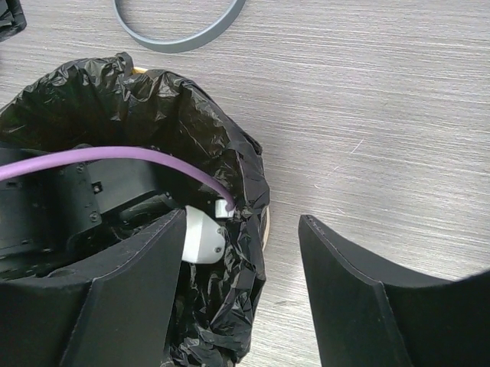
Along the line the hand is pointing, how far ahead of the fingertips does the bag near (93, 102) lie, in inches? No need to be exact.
about 5 inches
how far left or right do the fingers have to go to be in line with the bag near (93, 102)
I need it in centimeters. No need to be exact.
left: 13 centimeters
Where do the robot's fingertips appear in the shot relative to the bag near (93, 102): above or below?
below
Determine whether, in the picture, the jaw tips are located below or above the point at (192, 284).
above
